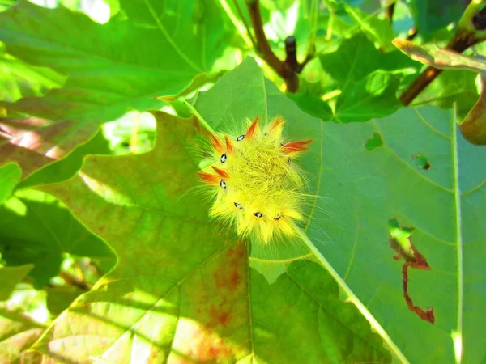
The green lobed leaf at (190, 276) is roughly ten centimetres across.
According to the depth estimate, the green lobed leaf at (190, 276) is fifteen centimetres from the camera.
